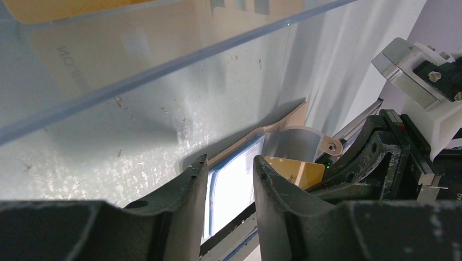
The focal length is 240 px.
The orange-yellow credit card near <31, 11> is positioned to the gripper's left.
